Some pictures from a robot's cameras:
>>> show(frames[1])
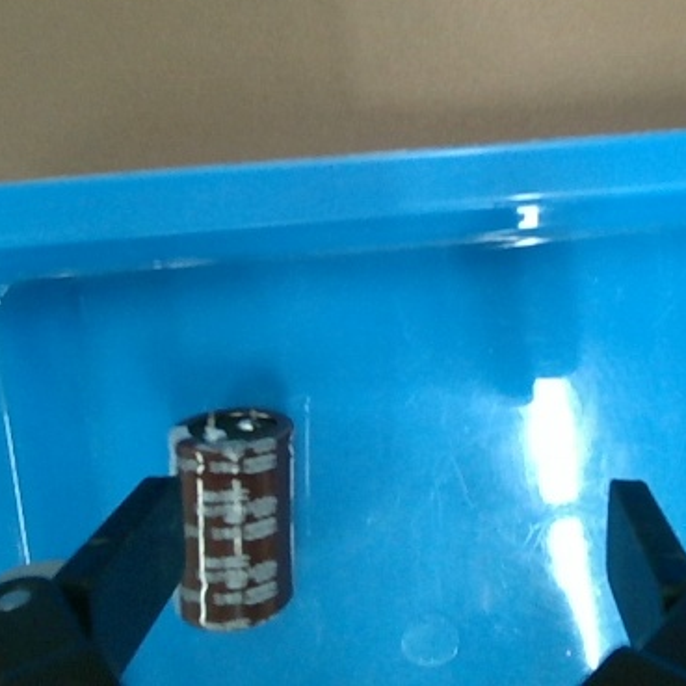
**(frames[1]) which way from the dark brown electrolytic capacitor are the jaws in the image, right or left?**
right

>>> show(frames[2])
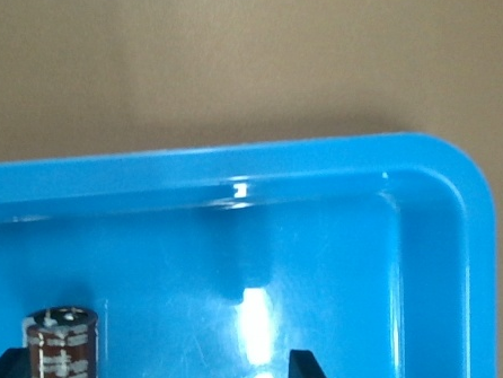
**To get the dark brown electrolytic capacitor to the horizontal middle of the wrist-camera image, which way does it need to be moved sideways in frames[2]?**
right

